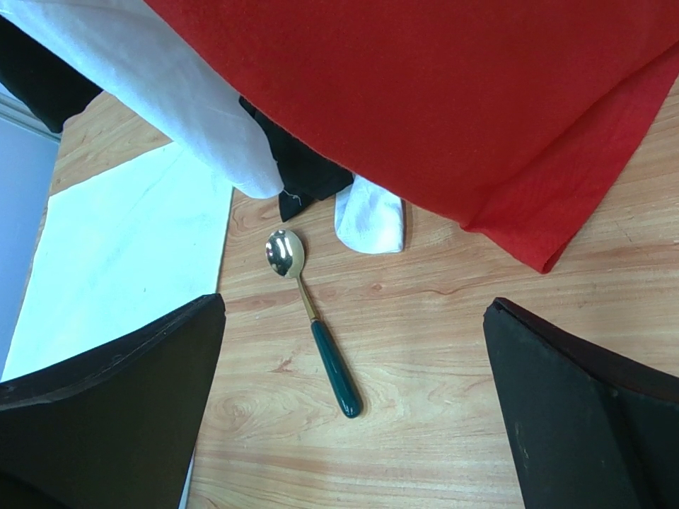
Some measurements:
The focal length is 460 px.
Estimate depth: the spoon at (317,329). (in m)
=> 0.381 m
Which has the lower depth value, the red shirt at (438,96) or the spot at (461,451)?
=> The red shirt at (438,96)
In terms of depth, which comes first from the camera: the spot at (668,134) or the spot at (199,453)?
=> The spot at (668,134)
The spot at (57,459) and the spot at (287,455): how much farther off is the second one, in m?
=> 0.306 m
